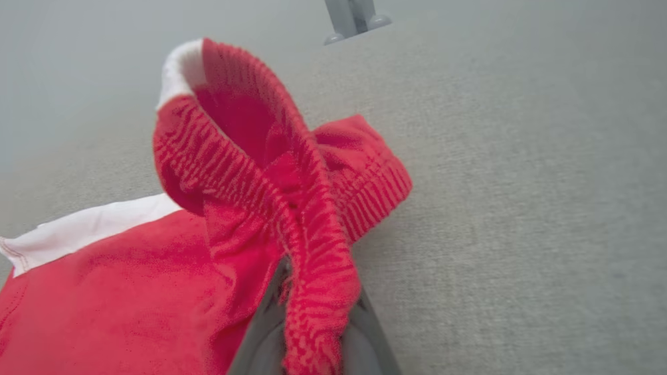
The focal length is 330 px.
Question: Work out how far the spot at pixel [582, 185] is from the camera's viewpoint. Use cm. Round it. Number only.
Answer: 14

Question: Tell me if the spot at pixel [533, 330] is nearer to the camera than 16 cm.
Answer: Yes.

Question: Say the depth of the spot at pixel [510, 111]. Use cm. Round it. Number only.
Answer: 18

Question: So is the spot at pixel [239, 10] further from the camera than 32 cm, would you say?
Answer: Yes.

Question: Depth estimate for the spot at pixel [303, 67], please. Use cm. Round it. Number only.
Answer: 29

